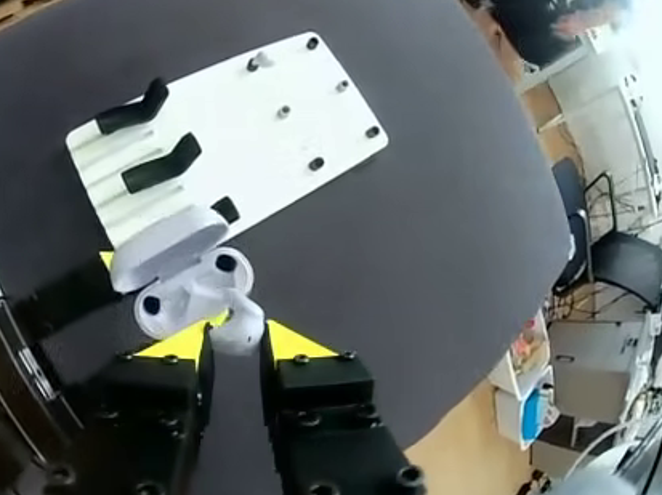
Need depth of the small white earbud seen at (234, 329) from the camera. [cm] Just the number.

10.6

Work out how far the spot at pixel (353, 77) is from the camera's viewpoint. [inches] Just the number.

14.2

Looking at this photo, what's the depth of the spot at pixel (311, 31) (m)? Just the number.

0.344

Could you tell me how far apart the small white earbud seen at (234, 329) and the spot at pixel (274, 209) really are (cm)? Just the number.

20.8

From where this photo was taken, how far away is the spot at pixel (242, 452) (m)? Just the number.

0.284

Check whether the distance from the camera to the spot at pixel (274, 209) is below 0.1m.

no

